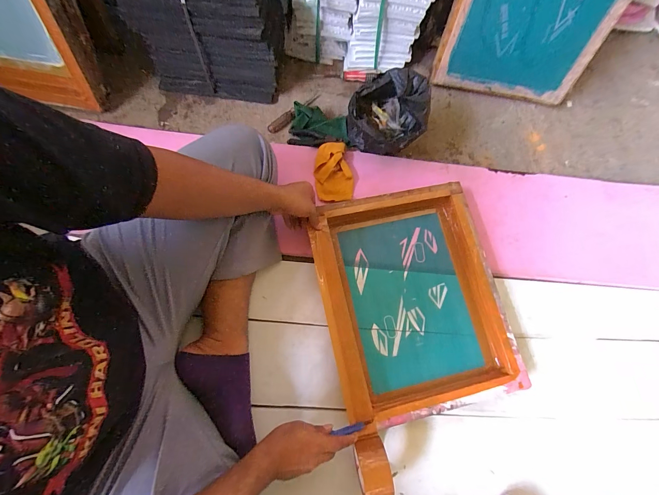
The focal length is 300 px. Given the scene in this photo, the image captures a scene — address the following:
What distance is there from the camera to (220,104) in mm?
753

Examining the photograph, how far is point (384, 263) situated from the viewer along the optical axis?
0.68 m

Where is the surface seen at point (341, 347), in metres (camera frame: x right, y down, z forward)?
(0.024, 0.207, 0.623)

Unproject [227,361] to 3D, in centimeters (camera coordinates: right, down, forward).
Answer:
(-18.7, 20.8, 55.0)

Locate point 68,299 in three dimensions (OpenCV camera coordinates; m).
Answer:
(-0.299, 0.059, 0.344)

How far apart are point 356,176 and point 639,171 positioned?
0.74 metres

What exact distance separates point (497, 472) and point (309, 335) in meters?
0.45

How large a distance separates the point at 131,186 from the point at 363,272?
1.529ft

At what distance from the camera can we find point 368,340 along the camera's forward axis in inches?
24.96

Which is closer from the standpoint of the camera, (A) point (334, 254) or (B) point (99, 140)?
(B) point (99, 140)

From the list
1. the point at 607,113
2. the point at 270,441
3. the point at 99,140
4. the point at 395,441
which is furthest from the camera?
the point at 607,113

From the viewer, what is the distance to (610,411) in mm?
625

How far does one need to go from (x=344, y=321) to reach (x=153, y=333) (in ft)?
1.16

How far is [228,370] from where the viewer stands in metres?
0.55

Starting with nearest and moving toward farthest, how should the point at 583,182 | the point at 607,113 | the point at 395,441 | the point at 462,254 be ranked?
the point at 395,441 < the point at 462,254 < the point at 583,182 < the point at 607,113

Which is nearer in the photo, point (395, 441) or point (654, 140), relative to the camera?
point (395, 441)

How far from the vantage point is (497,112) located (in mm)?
802

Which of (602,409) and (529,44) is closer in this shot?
(602,409)

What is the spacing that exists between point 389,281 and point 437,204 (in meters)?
0.22

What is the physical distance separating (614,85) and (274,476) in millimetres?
1248

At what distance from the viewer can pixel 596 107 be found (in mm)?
820

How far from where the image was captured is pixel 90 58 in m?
0.64

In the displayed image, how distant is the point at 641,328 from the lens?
2.200 ft
